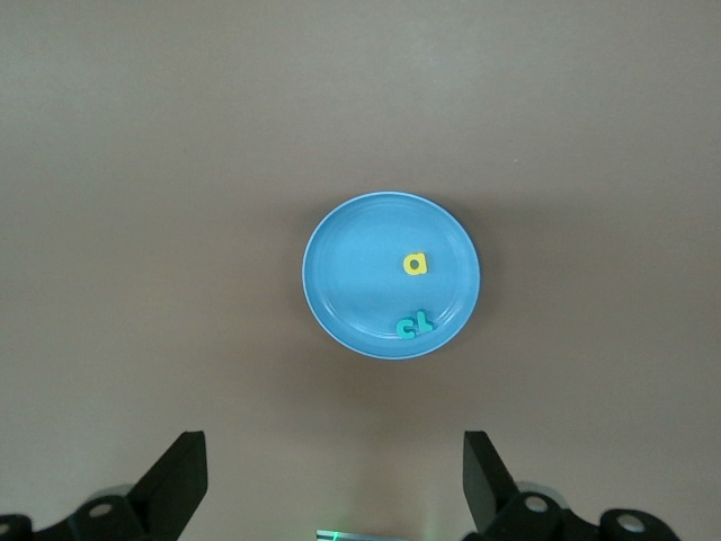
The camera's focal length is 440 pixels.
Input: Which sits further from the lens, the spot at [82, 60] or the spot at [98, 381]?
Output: spot at [98, 381]
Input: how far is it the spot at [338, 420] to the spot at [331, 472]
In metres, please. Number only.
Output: 0.090
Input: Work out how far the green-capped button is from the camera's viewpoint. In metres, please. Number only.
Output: not in the image
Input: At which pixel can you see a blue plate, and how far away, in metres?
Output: [338, 283], 0.515 meters
